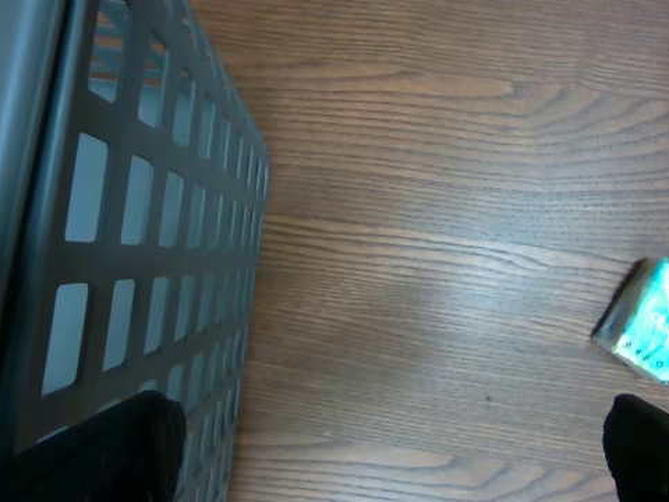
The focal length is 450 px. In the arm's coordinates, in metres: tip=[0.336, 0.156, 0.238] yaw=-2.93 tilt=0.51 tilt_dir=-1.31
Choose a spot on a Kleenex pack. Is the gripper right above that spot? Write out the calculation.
Kleenex pack: pixel (659, 315)
Where the gripper would land: (396, 314)
Offset right in the picture: about 0.180 m
Offset up in the picture: about 0.004 m
Picture right, in the arm's axes = (cos(yaw), sin(yaw)) = (cos(-2.93), sin(-2.93)) = (-0.978, -0.210)
Picture up, in the arm's axes = (-sin(yaw), cos(yaw)) = (0.210, -0.978)
Move = offset right * picture right + offset up * picture up = 0.180 * (-0.978, -0.210) + 0.004 * (0.210, -0.978) = (-0.175, -0.042) m
Target = tip + move = (0.336, 0.156) + (-0.175, -0.042) = (0.161, 0.114) m
Length of the move = sqrt((-0.175)^2 + (-0.042)^2) = 0.180 m
Lined up (within 0.02 m)? 0.180 >= 0.02, so no
